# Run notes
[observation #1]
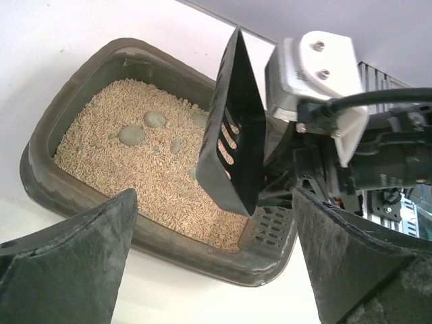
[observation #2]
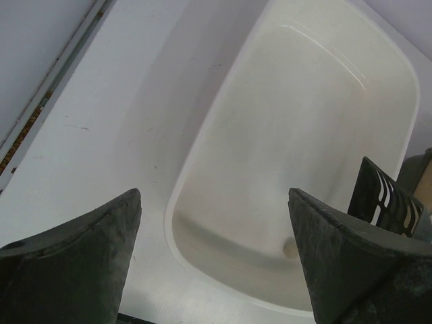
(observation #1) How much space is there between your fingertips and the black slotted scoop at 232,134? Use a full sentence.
The distance separating the black slotted scoop at 232,134 from the fingertips is 10.4 cm.

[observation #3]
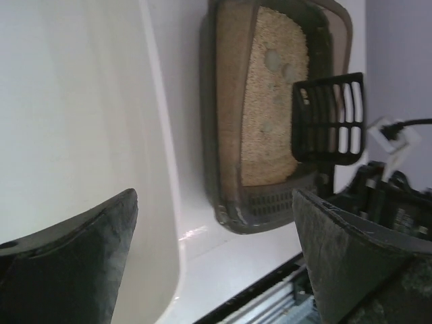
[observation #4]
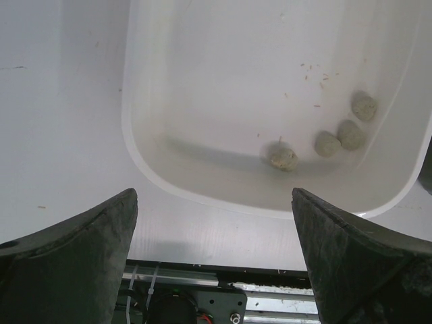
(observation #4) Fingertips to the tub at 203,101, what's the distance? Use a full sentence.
The distance separating the tub at 203,101 from the fingertips is 20.5 cm.

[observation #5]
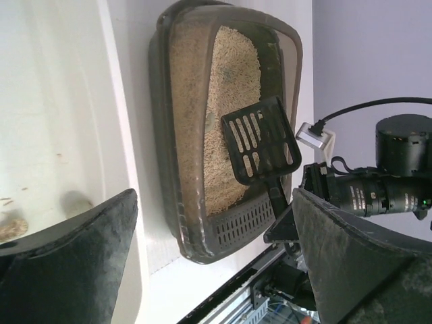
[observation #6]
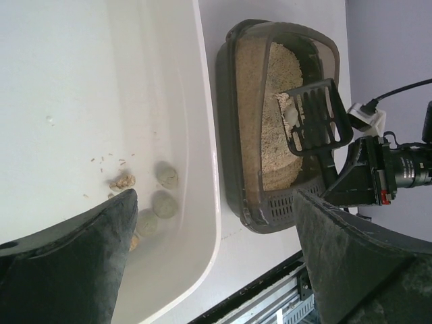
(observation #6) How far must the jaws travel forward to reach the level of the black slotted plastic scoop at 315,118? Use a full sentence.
Projected onto the approach axis, the distance from the fingertips to the black slotted plastic scoop at 315,118 comes to 23.5 cm.

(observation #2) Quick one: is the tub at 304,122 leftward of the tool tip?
no

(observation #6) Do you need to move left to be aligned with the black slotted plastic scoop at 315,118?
no

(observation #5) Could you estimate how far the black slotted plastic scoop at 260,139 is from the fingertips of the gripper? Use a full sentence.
The black slotted plastic scoop at 260,139 is located 25.4 cm from the end effector's fingertips.

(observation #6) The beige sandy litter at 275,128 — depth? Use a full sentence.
The beige sandy litter at 275,128 lies at roughly 50.4 cm from the camera.

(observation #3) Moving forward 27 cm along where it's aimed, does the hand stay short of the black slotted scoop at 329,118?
no

